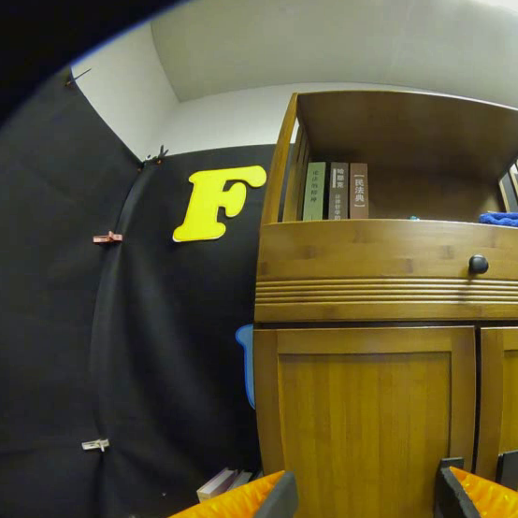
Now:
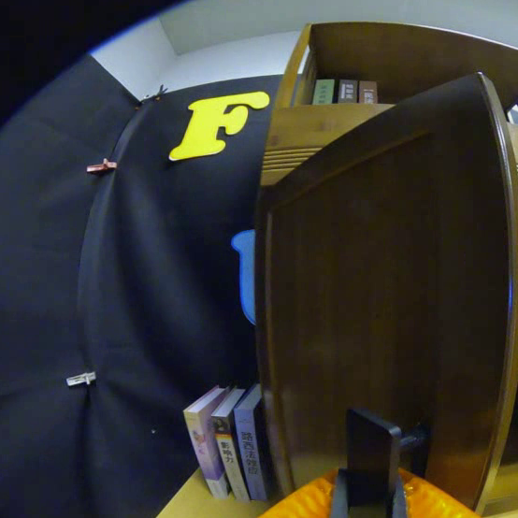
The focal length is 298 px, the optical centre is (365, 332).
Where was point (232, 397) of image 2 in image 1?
[241, 479]
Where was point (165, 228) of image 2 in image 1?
[171, 312]
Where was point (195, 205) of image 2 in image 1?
[200, 292]
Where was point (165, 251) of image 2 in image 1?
[173, 336]
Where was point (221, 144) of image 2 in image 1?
[221, 228]
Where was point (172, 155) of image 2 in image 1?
[175, 236]
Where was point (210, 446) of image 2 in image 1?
out of view
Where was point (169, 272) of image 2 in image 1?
[178, 356]
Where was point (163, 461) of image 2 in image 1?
out of view
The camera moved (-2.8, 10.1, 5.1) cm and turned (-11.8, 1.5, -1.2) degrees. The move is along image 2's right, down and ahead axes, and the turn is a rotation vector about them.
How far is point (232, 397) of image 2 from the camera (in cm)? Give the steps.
Match in image 1: (241, 479)
Lens distortion: too large to triangulate
Estimated depth ≈ 54.3 cm
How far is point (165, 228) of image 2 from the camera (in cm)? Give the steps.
Match in image 1: (171, 312)
Lens distortion: too large to triangulate
Estimated depth ≈ 64.6 cm
